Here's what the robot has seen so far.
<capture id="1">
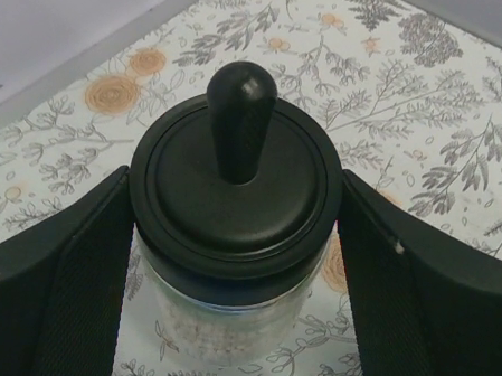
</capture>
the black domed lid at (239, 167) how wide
6.1 centimetres
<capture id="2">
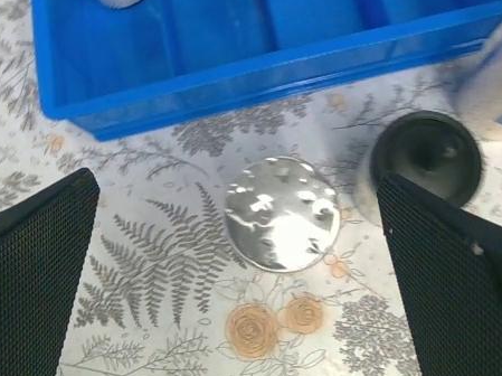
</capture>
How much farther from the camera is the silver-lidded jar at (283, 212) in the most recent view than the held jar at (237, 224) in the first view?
10.8 centimetres
